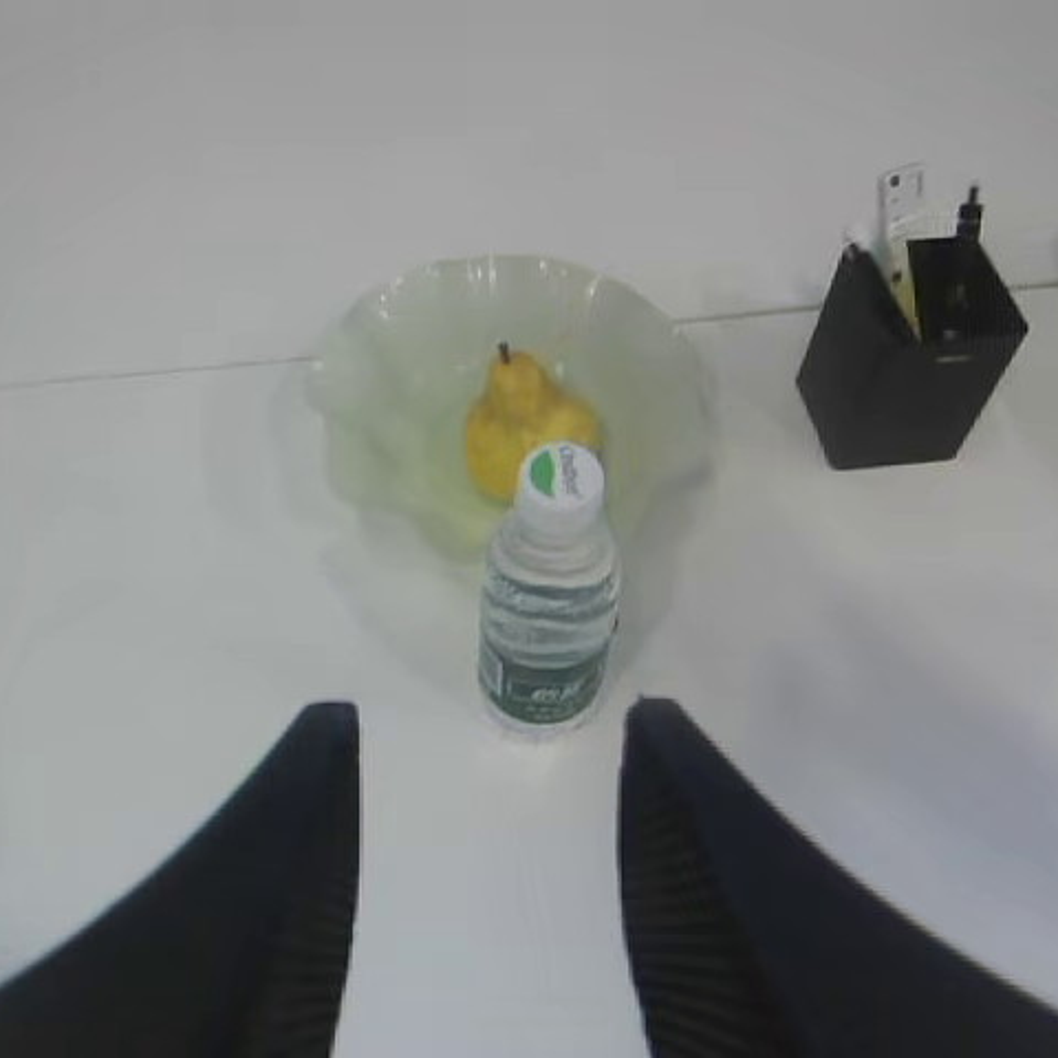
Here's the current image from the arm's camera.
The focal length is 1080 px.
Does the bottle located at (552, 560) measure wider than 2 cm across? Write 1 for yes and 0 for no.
1
